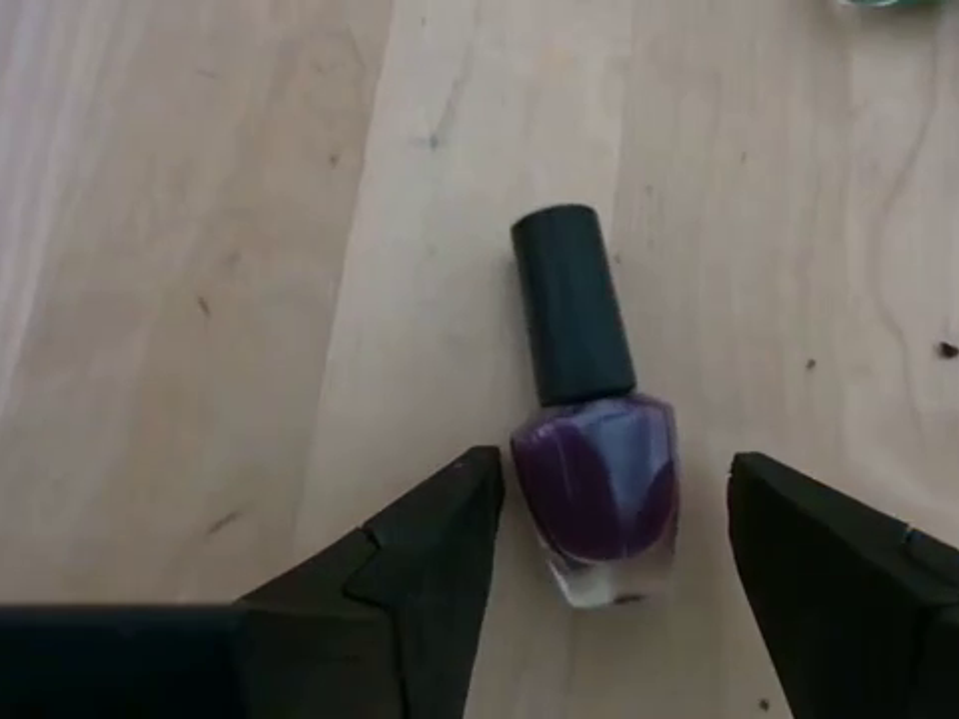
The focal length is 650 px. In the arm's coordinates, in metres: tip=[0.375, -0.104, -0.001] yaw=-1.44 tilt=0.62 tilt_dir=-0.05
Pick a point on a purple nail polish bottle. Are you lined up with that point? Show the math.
Purple nail polish bottle: pixel (594, 476)
Going straight down, the gripper lands at: (607, 473)
Gap right in the image ≈ -0.006 m
Gap up in the image ≈ -0.002 m
Image right, in the arm's axes = (cos(yaw), sin(yaw)) = (cos(-1.44), sin(-1.44)) = (0.130, -0.991)
Image up, in the arm's axes = (-sin(yaw), cos(yaw)) = (0.991, 0.130)
Move = gap right * image right + gap up * image up = -0.006 * (0.130, -0.991) + (-0.002) * (0.991, 0.130) = (-0.003, 0.006) m
New position = tip + move = (0.375, -0.104) + (-0.003, 0.006) = (0.372, -0.098) m
Length of the move = sqrt((-0.003)^2 + 0.006^2) = 0.007 m
Lined up (within 0.02 m)? 0.007 < 0.02, so yes
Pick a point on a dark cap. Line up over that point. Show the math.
Dark cap: pixel (570, 300)
Going straight down, the gripper lands at: (607, 473)
Gap right in the image ≈ -0.009 m
Gap up in the image ≈ 0.025 m
Image right, in the arm's axes = (cos(yaw), sin(yaw)) = (cos(-1.44), sin(-1.44)) = (0.130, -0.991)
Image up, in the arm's axes = (-sin(yaw), cos(yaw)) = (0.991, 0.130)
Move = gap right * image right + gap up * image up = -0.009 * (0.130, -0.991) + 0.025 * (0.991, 0.130) = (0.024, 0.012) m
New position = tip + move = (0.375, -0.104) + (0.024, 0.012) = (0.399, -0.092) m
Length of the move = sqrt(0.024^2 + 0.012^2) = 0.027 m
Lined up before moving (within 0.02 m)? 0.027 >= 0.02, so no
